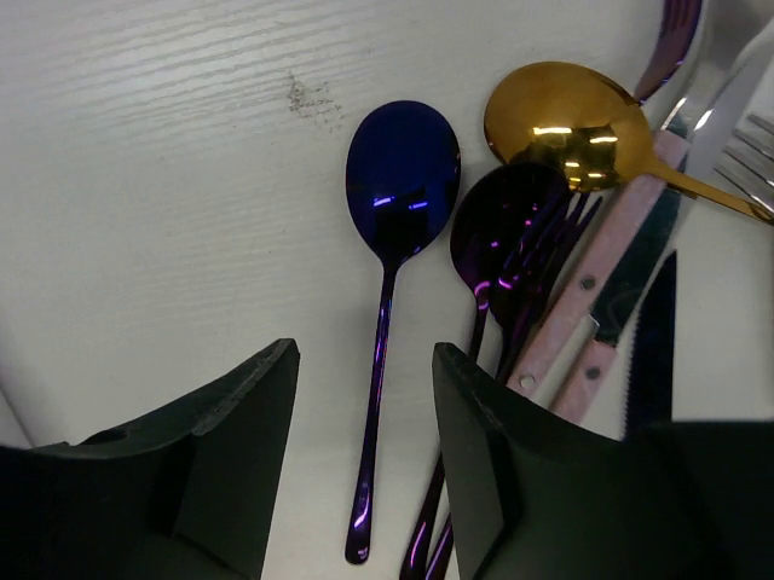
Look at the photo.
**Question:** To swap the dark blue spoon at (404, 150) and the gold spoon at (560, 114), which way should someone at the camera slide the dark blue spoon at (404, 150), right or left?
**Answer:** Right

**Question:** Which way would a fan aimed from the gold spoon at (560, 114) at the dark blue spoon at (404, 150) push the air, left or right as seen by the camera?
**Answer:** Left

